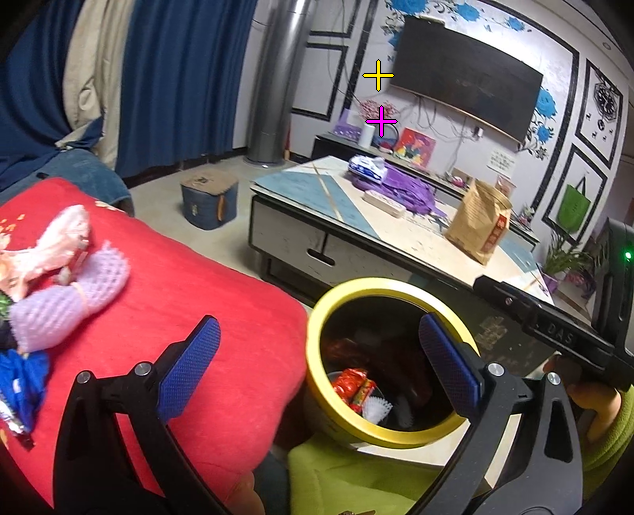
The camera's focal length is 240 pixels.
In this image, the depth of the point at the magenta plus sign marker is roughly 1809 millimeters.
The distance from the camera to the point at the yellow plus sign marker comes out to 1681 millimeters.
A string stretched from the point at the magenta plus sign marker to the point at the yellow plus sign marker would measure 465 millimeters.
